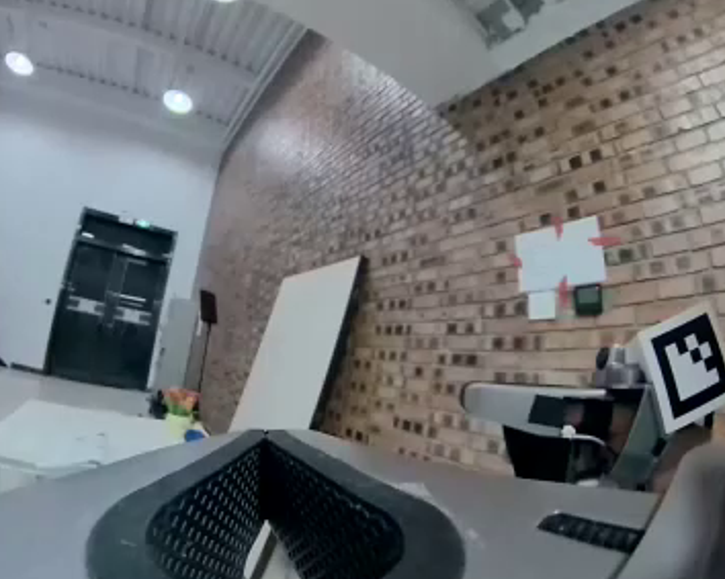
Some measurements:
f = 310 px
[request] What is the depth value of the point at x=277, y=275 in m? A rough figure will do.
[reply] 2.7 m, roughly.
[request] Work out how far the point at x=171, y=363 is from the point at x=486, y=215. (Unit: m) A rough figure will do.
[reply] The distance is about 4.9 m.
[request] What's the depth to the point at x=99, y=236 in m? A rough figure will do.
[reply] The depth is 4.3 m.
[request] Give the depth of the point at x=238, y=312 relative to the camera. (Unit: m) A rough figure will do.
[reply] Roughly 3.2 m.
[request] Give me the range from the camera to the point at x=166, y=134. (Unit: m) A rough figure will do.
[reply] I'd estimate 5.3 m.
